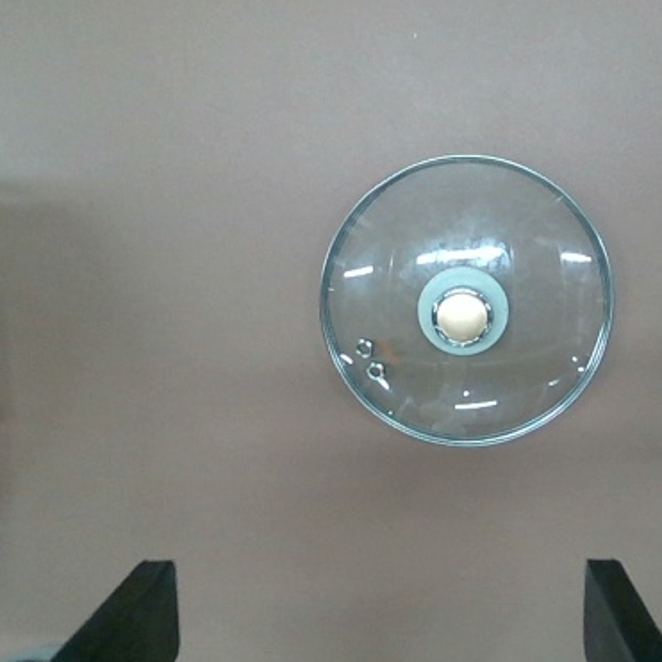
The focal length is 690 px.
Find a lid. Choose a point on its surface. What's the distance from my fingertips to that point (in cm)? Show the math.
Where the fingertips would meet: at (383, 576), depth ~ 16.4 cm
Lid: at (466, 275), depth ~ 55.6 cm
Ahead = object depth - fingertip depth = 55.6 - 16.4 = 39.2 cm
Right of the fingertips ~ 4.2 cm
Down from the fingertips ~ -9.3 cm
Straight-line distance = sqrt(ahead**2 + right**2 + down**2) = sqrt(39.2**2 + 4.2**2 + (-9.3)**2) = 40.5 cm
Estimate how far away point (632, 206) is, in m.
0.546
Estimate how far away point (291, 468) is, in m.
0.601
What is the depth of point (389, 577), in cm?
61.2
